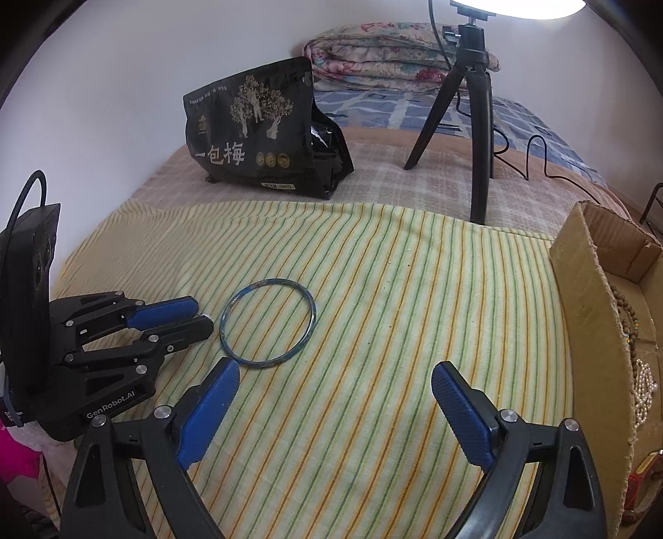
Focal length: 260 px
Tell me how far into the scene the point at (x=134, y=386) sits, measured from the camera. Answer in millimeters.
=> 95
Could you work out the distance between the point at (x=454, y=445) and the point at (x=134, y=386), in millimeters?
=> 169
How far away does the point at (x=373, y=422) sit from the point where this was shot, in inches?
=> 4.7
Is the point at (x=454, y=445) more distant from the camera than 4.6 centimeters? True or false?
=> true
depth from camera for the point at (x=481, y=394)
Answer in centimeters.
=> 7.7
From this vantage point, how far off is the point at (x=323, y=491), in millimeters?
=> 99
